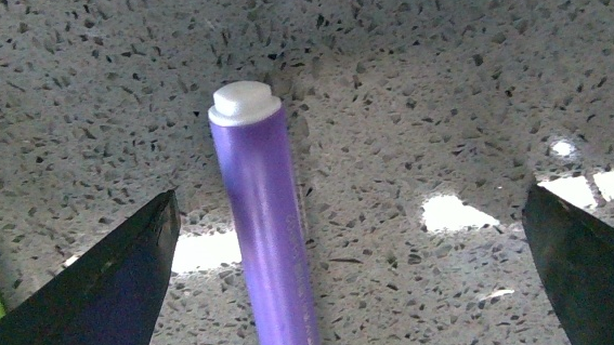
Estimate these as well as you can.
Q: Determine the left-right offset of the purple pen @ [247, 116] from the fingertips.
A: Left 2.1 centimetres.
